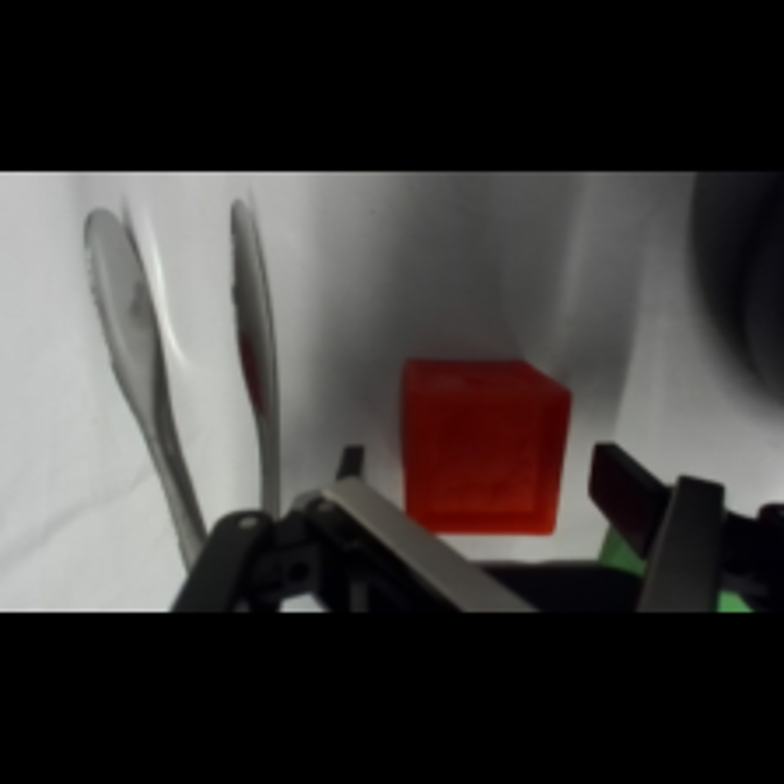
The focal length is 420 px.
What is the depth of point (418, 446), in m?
0.15
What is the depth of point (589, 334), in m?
0.19
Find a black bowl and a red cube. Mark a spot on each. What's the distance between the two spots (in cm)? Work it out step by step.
Black bowl: pixel (743, 264), depth ≈ 18.0 cm
Red cube: pixel (484, 446), depth ≈ 14.9 cm
Gap across the image ≈ 13.8 cm
Depth gap = 18.0 - 14.9 = 3.1 cm
Straight-line distance = sqrt(gap across the image^2 + depth gap^2) = sqrt(13.8^2 + 3.1^2) = 14.1 cm
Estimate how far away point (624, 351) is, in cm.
18.9
